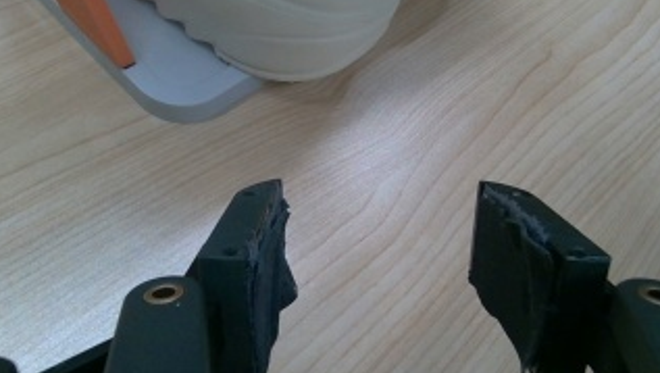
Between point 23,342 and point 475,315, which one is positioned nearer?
point 23,342

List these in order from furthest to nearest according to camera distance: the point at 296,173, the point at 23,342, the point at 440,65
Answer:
the point at 440,65, the point at 296,173, the point at 23,342

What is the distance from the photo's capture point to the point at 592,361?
74mm

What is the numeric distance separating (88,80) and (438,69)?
0.167 metres

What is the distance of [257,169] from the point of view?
19.0 centimetres

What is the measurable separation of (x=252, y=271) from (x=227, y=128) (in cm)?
12.9

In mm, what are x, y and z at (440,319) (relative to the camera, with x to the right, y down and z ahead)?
(45, 54, 180)

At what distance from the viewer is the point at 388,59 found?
0.236 meters

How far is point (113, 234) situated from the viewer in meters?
0.165

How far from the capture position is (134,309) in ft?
0.221

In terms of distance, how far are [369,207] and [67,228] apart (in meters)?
0.116

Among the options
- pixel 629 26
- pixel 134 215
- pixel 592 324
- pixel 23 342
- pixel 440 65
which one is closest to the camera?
pixel 592 324

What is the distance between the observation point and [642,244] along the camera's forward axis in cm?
22.4

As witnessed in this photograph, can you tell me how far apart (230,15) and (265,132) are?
4.9cm

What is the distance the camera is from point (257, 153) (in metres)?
0.194

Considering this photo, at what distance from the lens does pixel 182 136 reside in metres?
0.189

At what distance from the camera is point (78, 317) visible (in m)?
0.150

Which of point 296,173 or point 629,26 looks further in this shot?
point 629,26

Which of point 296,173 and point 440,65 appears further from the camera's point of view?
point 440,65

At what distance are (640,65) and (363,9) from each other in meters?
0.221

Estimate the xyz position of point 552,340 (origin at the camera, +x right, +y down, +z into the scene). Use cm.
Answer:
(3.8, 2.6, 7.5)

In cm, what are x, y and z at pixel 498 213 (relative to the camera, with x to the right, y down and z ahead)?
(3.5, 0.6, 9.2)

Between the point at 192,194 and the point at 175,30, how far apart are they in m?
0.075
